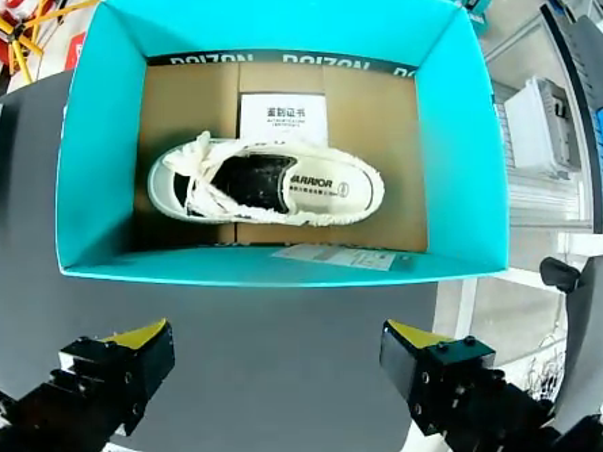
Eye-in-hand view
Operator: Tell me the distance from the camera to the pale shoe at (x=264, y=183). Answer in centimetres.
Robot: 27.0 cm
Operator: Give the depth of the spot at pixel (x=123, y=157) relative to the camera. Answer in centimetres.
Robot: 29.0 cm
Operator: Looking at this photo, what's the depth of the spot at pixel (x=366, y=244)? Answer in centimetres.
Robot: 35.4 cm
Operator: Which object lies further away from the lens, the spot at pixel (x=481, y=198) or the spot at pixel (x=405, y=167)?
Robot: the spot at pixel (x=405, y=167)
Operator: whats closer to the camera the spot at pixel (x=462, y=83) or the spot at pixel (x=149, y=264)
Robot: the spot at pixel (x=149, y=264)
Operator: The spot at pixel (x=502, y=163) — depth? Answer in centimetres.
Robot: 21.5 cm
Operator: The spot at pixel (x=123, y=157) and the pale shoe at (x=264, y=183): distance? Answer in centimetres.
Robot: 18.5 cm
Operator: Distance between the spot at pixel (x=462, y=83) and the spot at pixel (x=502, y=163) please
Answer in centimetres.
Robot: 10.8 cm
